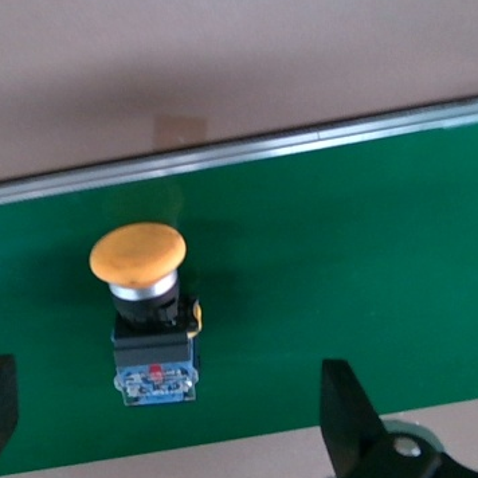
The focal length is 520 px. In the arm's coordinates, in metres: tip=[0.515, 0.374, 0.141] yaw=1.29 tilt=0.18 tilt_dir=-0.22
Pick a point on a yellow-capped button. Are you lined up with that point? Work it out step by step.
Yellow-capped button: pixel (137, 254)
Spot straight below the gripper: (178, 291)
Offset right in the image ≈ -0.016 m
Offset up in the image ≈ 0.016 m
Image right, in the arm's axes = (cos(yaw), sin(yaw)) = (cos(1.29), sin(1.29)) = (0.277, 0.961)
Image up, in the arm's axes = (-sin(yaw), cos(yaw)) = (-0.961, 0.277)
Move = offset right · image right + offset up · image up = -0.016 · (0.277, 0.961) + 0.016 · (-0.961, 0.277) = (-0.020, -0.011) m
Goal = tip + move = (0.515, 0.374) + (-0.020, -0.011) = (0.495, 0.363) m
Length of the move = √((-0.020)² + (-0.011)²) = 0.023 m
Lined up (within 0.02 m)? 0.023 ≥ 0.02, so no
